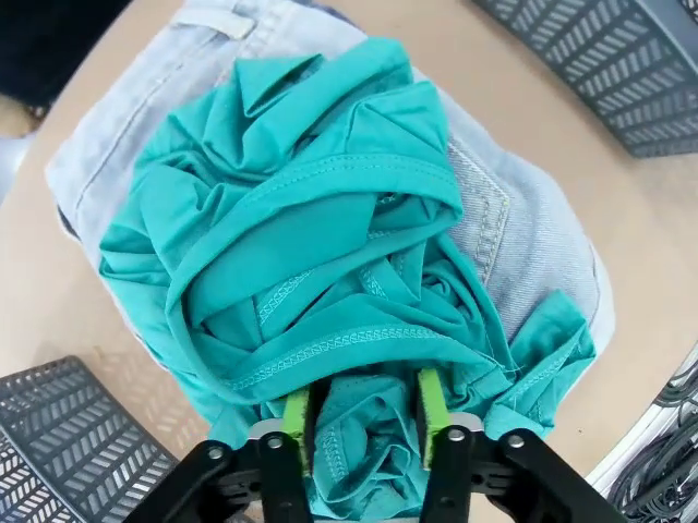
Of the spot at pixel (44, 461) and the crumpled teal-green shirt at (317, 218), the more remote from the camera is the spot at pixel (44, 461).
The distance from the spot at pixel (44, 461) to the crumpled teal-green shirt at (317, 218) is 0.242 m.
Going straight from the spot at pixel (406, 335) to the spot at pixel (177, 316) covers 0.082 m.
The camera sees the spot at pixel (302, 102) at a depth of 0.139 m.
